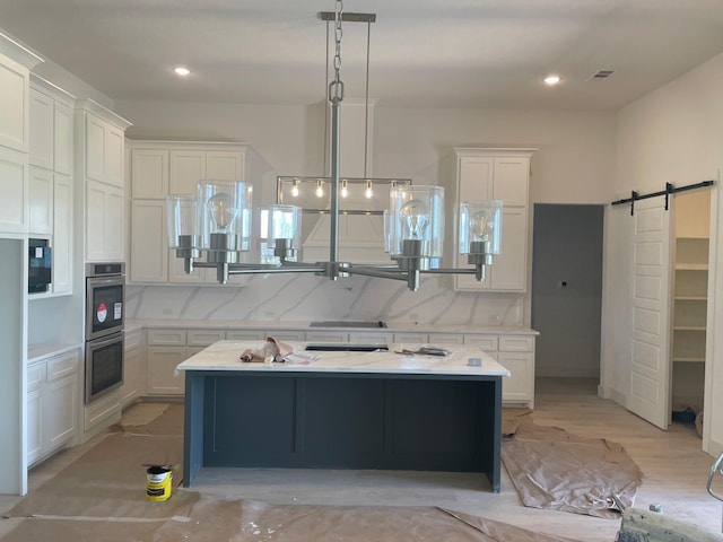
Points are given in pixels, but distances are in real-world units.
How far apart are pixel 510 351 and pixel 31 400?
166 inches

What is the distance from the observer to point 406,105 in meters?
5.80

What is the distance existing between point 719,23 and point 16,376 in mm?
5217

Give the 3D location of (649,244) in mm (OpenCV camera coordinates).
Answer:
(2824, -261, 5137)

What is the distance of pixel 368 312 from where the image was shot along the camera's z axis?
5.96m

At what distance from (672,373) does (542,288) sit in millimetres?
2114

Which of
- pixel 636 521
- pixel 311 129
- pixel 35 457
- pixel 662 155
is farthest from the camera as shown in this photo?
pixel 311 129

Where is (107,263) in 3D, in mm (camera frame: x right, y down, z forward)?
(-2165, -63, 4465)

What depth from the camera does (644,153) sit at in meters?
5.32

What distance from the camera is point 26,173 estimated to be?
3307mm

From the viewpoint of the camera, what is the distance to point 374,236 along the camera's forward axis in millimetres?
5402

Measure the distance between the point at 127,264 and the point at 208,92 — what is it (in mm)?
2005

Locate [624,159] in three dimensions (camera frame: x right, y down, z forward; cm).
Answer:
(289, -122, 575)

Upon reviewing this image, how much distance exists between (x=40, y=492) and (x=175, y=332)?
2.15 metres

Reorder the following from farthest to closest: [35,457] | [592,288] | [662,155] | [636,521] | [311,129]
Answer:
[592,288], [311,129], [662,155], [35,457], [636,521]

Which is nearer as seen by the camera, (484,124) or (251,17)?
(251,17)

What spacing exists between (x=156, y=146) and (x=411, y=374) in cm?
378

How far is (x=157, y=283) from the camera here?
5.56 metres

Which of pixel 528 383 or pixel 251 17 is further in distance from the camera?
pixel 528 383

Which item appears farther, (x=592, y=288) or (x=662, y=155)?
(x=592, y=288)

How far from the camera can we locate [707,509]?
3291mm

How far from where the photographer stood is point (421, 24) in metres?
3.74

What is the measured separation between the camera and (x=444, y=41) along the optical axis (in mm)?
4020
